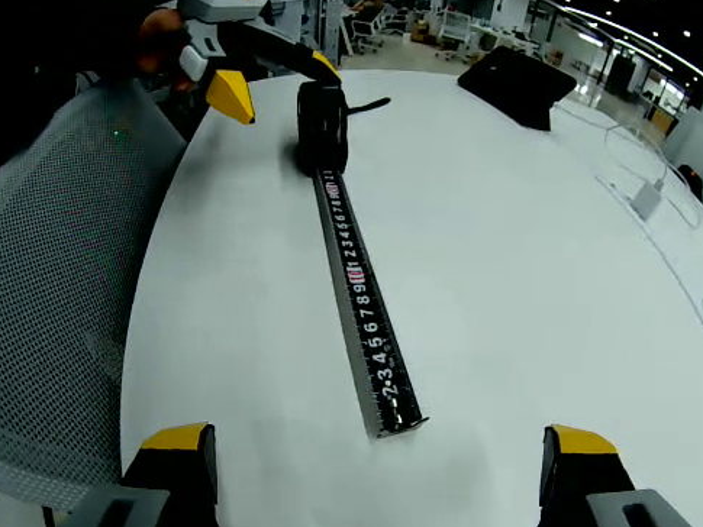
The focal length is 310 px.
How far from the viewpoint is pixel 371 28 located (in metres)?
3.40

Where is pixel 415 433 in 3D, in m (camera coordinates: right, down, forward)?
(0.033, 0.093, 0.146)

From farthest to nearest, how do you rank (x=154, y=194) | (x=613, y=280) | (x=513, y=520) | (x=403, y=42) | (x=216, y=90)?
(x=403, y=42) > (x=154, y=194) > (x=613, y=280) > (x=216, y=90) > (x=513, y=520)

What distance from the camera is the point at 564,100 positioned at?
0.58 meters

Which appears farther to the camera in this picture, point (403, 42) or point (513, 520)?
point (403, 42)

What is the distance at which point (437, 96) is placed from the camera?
458mm

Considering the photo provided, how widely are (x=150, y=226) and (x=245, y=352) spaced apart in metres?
0.21

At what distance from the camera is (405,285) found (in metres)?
0.21

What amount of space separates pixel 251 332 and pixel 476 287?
0.16m

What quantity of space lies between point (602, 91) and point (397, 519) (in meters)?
5.42

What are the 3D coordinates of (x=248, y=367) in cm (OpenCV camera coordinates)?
(-6.3, 6.2, 17.1)

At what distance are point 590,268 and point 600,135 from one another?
0.48 meters

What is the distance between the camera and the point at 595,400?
0.483 feet

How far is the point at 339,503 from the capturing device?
0.12 metres

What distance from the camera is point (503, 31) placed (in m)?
3.17

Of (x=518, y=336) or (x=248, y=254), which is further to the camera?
(x=248, y=254)

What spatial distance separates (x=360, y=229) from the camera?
0.24 m

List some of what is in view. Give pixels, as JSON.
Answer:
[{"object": "mesh chair", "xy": [31, 287]}]
